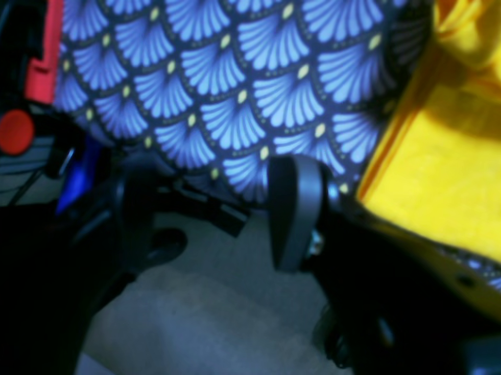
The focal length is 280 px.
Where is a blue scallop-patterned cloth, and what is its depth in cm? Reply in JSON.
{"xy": [210, 84], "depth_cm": 13.6}
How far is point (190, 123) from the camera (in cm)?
14.1
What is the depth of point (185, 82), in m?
0.139
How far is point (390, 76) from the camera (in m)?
0.115
